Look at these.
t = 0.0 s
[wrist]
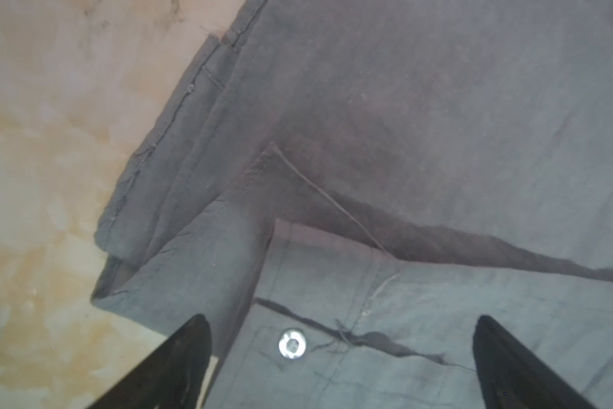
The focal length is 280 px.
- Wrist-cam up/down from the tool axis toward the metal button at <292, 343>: down
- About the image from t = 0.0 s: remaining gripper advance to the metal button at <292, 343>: 1.1 inches
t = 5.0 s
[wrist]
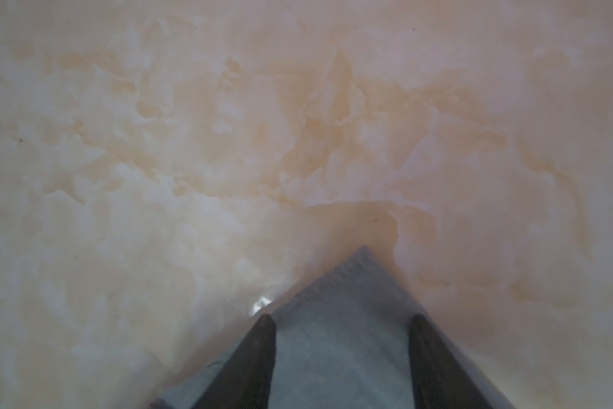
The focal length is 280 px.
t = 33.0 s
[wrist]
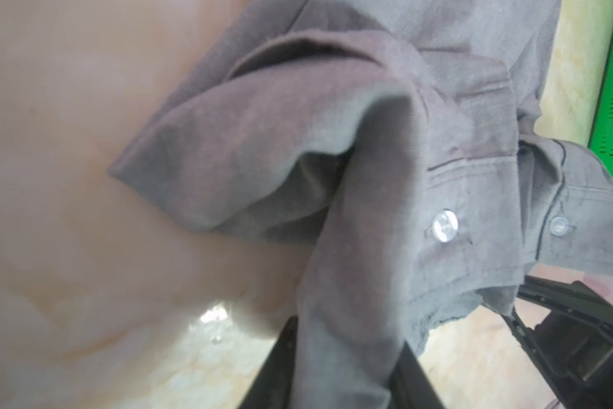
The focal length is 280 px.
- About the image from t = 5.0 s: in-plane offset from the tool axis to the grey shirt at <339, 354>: 0.0 inches to the right / 0.6 inches down
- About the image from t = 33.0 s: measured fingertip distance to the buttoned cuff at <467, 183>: 3.0 inches
